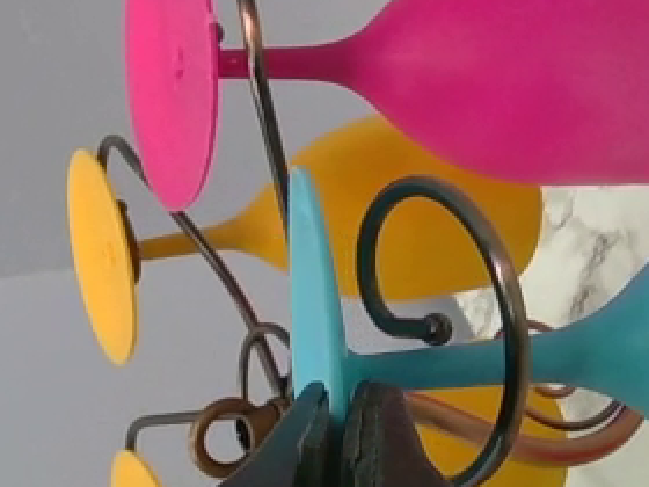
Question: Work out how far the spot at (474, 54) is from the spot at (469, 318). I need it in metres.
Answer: They're about 0.481 m apart.

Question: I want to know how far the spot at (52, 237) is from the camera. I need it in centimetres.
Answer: Maybe 68.9 cm.

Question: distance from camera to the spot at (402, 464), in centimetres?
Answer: Depth: 10.2 cm.

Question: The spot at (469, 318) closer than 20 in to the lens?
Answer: No

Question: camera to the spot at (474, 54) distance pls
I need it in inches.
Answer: Approximately 10.0 in.

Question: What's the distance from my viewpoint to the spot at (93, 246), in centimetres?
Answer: The camera is 33.4 cm from the spot at (93, 246).

